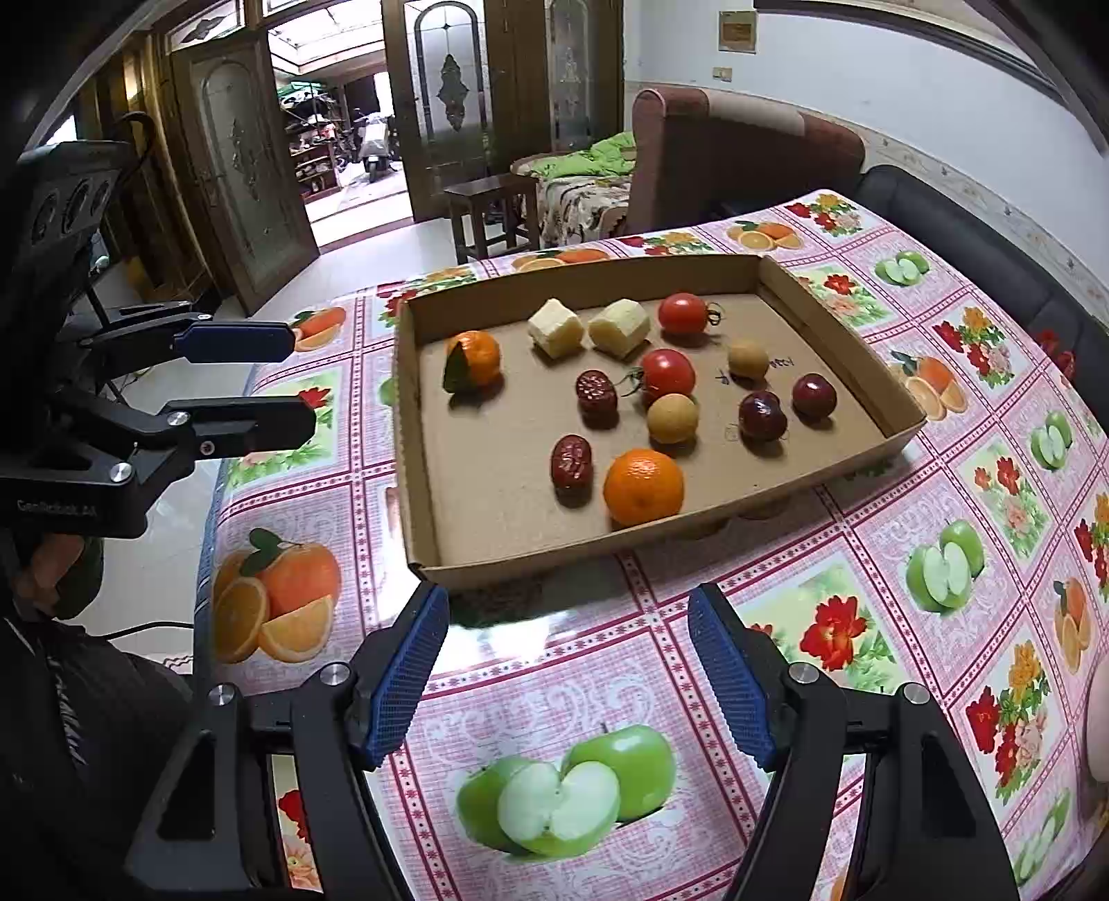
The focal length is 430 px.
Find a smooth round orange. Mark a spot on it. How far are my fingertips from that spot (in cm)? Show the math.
Where the fingertips would meet: pixel (569, 594), depth ~ 12.9 cm
Smooth round orange: pixel (643, 487), depth ~ 17.5 cm
Ahead = object depth - fingertip depth = 17.5 - 12.9 = 4.6 cm
Right of the fingertips ~ 3.1 cm
Down from the fingertips ~ -3.2 cm
Distance = sqrt(ahead**2 + right**2 + down**2) = sqrt(4.6**2 + 3.1**2 + (-3.2)**2) = 6.4 cm
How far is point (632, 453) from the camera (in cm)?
18.7
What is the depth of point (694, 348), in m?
0.275
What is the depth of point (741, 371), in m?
0.248
